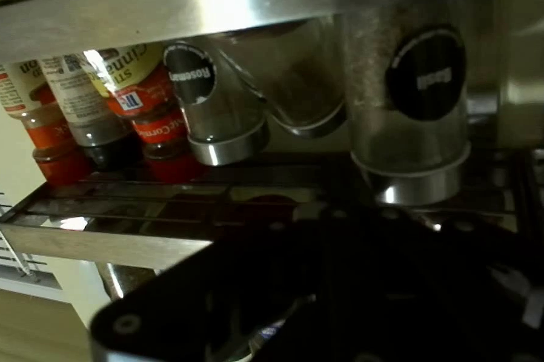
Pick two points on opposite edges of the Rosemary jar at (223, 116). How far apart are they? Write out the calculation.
True size ≈ 5.8 cm
Opposite edges: (202, 51), (238, 161)
Size in pixels = √((238 - 202)² + (161 - 51)²) = 116 px
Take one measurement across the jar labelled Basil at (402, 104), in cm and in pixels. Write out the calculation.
True size ≈ 4.1 cm
Opposite edges: (347, 109), (464, 100)
Size in pixels = √((464 - 347)² + (109 - 100)²) = 117 px
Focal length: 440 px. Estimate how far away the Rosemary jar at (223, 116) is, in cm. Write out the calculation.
Depth = focal length · true size / size in pixels = 440 · 5.8 / 116 = 22.0 cm
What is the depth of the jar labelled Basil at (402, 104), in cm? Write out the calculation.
Depth = focal length · true size / size in pixels = 440 · 4.1 / 117 = 15.4 cm
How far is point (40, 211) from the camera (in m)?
0.29
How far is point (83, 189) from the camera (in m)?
0.30
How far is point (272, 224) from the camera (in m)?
0.12
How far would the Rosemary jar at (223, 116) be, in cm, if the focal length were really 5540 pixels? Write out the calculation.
Depth = focal length · true size / size in pixels = 5540 · 5.8 / 116 = 277.0 cm
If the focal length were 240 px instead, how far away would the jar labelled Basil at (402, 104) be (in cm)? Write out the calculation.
Depth = focal length · true size / size in pixels = 240 · 4.1 / 117 = 8.4 cm
